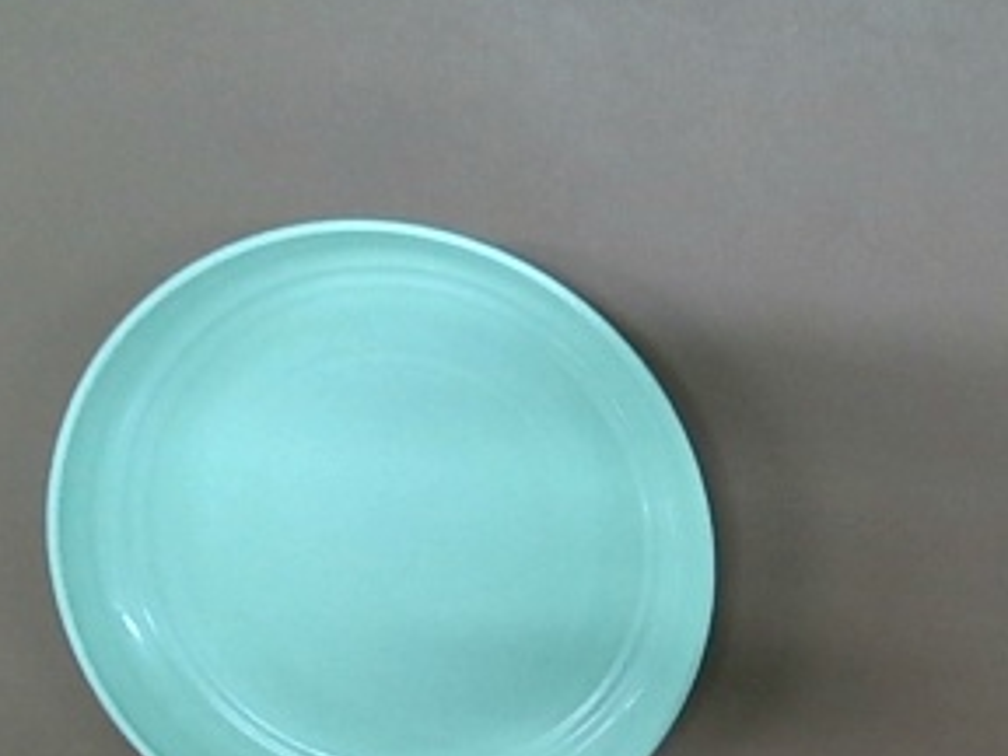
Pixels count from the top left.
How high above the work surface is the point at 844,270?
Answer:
About 0.0 centimetres
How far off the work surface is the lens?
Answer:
About 39.9 centimetres
